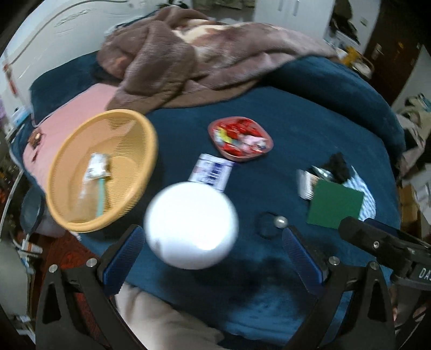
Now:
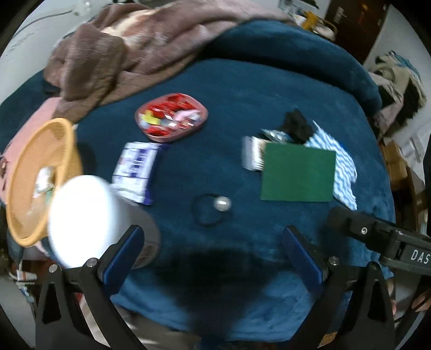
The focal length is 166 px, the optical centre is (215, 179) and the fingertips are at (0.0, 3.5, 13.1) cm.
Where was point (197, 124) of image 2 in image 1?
[264, 151]
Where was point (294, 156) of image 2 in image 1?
[335, 192]
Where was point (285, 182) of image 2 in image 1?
[325, 212]
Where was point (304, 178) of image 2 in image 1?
[339, 211]
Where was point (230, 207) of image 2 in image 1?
[286, 226]
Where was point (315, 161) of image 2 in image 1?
[349, 199]
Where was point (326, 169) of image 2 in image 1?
[355, 206]
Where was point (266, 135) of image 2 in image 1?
[315, 171]
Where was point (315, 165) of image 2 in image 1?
[348, 202]
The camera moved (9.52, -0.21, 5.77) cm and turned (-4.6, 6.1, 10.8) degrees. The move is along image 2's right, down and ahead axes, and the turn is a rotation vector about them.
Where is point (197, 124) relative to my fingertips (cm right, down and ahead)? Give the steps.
Same point in image 1: (264, 151)
Lens distortion: too large to triangulate
Depth ≈ 31.6 cm
Right of the camera ≈ -3.6 cm
Down from the camera ≈ -10.9 cm
From the fingertips = (right, down, depth) − fingertips = (-3.6, -10.9, 31.6) − (0.0, 3.5, 13.1) = (-3.6, -14.4, 18.5) cm
Between the fingers? no
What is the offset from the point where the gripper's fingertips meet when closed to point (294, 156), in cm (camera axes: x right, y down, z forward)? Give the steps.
Same point in image 1: (335, 192)
Lens distortion: too large to triangulate
Depth ≈ 26.0 cm
Right of the camera ≈ 13.7 cm
Down from the camera ≈ -4.0 cm
From the fingertips = (right, down, depth) − fingertips = (13.7, -4.0, 26.0) − (0.0, 3.5, 13.1) = (13.7, -7.5, 12.9) cm
Between the fingers? no
